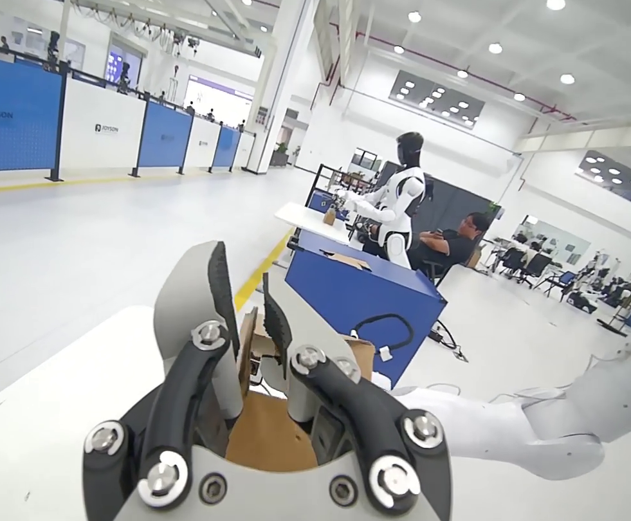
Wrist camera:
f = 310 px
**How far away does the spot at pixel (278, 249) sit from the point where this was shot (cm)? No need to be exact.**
361

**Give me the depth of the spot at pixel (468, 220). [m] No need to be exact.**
3.22

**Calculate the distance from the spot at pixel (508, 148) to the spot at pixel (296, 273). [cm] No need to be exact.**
879

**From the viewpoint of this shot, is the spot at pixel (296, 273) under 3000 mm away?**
Yes

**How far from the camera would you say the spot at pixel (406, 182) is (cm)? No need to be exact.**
229

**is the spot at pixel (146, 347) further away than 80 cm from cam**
No

